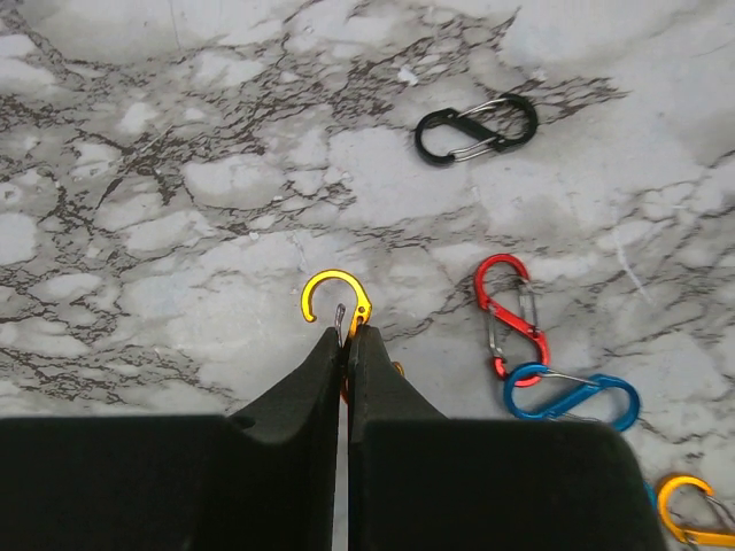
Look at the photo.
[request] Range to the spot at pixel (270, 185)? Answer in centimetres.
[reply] 18.0 cm
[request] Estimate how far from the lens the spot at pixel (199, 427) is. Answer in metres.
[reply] 0.033 m
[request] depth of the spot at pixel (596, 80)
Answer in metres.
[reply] 0.188 m
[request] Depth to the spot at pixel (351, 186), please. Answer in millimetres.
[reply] 180 mm
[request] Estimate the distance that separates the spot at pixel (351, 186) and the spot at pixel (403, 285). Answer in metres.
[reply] 0.045 m
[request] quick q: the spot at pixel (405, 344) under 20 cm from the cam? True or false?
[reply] true
